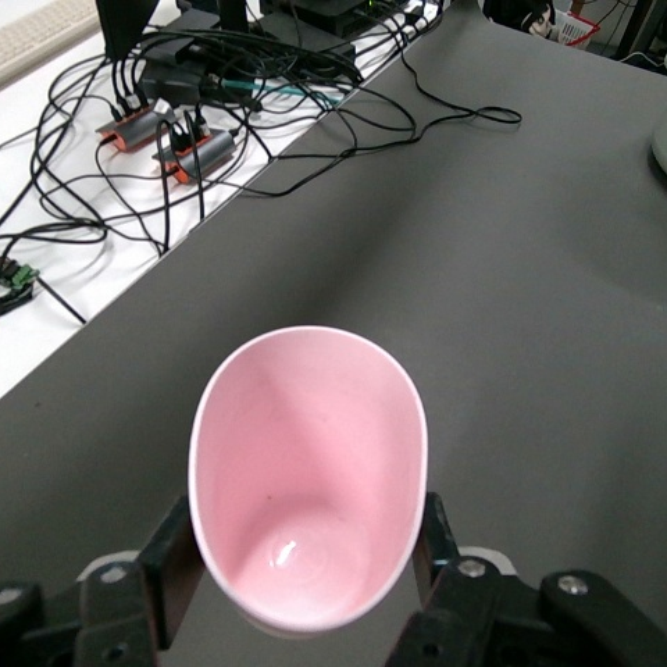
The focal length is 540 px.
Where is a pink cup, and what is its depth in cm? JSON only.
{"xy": [306, 466], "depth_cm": 19.3}
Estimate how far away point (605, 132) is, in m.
0.83
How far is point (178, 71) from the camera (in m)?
0.80
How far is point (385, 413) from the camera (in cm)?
16.2
